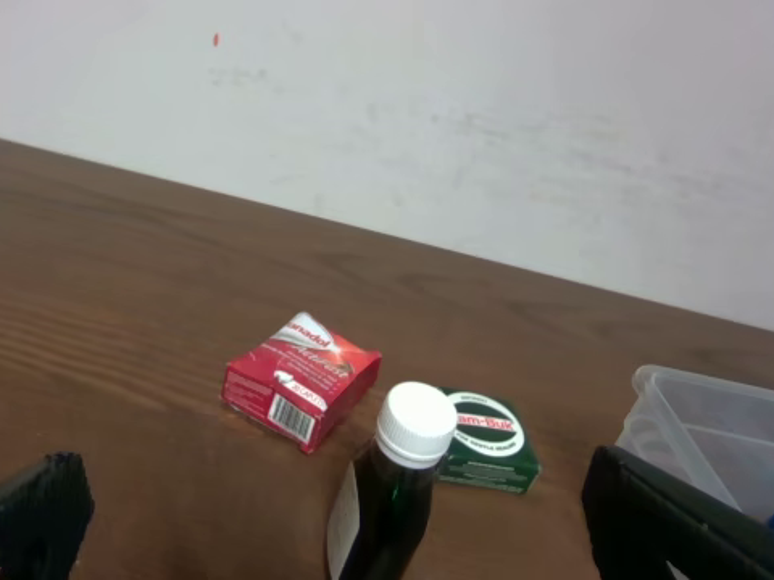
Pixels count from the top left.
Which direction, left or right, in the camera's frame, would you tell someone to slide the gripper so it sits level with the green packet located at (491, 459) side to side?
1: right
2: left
1
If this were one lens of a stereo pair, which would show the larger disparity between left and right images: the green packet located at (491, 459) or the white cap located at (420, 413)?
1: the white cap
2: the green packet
1
